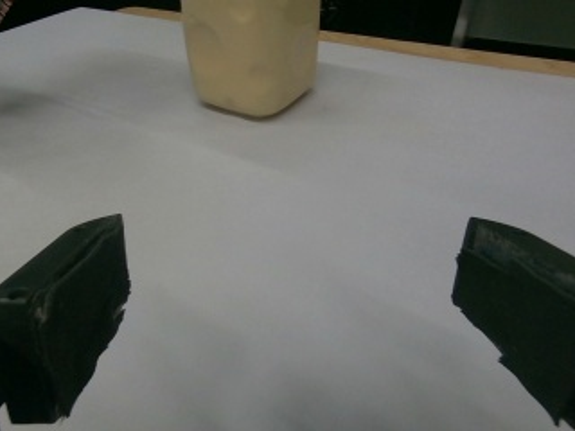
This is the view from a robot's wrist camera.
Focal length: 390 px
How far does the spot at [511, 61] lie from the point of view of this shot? 40.7 cm
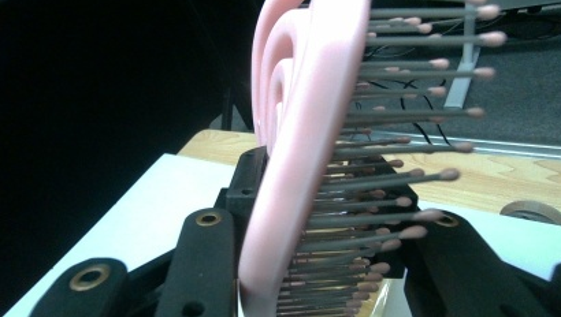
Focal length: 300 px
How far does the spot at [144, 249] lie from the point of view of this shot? 40.2 cm
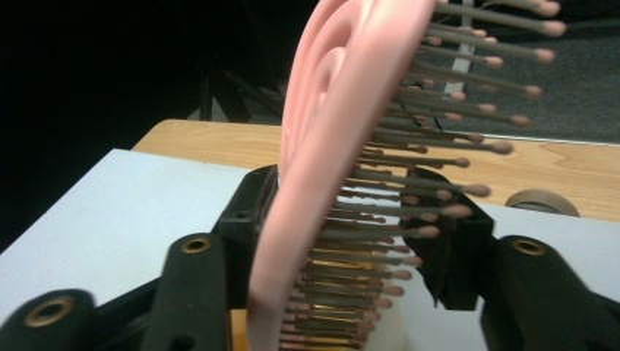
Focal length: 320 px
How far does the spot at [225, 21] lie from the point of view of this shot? 129.5 cm
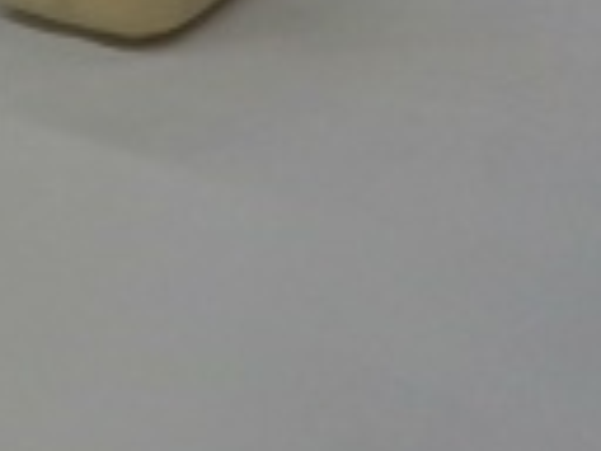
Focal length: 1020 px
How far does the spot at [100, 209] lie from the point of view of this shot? 25.1 cm
